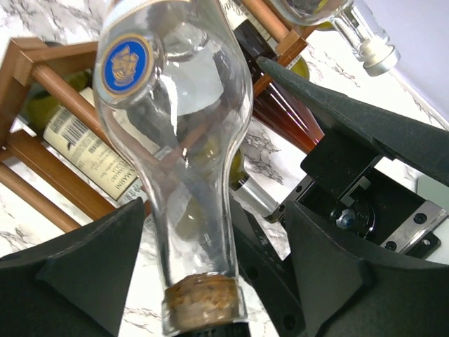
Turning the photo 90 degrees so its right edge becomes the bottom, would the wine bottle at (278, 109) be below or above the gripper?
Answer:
Below
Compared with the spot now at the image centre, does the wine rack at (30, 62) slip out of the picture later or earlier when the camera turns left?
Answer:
Later
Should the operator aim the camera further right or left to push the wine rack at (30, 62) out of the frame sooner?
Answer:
Right
